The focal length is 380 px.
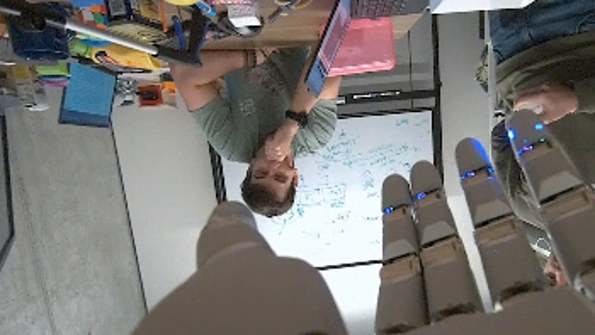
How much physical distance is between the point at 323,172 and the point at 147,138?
1095mm

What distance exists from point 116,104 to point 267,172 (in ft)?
4.52

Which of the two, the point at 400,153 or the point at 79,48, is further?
the point at 400,153

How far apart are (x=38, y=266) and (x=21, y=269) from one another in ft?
0.31

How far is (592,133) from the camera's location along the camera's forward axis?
3.111ft

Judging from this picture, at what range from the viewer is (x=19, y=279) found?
5.212ft

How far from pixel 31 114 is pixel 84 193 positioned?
1.387ft

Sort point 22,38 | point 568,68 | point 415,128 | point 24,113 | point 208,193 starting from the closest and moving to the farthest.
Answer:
point 22,38, point 568,68, point 24,113, point 415,128, point 208,193

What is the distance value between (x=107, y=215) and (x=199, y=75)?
1307 millimetres

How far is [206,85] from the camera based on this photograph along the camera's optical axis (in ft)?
4.54

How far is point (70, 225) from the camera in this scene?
1.95 metres

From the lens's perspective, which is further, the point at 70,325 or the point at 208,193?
the point at 208,193

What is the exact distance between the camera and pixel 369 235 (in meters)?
2.19

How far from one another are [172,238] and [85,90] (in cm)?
113.7

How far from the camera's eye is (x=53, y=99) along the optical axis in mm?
1982

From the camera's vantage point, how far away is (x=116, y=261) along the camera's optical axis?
2296 mm

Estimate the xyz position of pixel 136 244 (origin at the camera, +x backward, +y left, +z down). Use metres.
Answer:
(-2.507, 0.984, 0.460)

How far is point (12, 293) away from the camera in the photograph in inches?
60.89

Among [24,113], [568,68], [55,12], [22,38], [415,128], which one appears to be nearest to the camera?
[55,12]

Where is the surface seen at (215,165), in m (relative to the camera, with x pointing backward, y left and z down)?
(-2.191, 0.435, 0.007)

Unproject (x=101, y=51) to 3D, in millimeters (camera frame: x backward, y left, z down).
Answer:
(-1063, 473, -252)

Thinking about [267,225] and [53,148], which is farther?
[267,225]

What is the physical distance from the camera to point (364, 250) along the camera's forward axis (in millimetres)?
2193
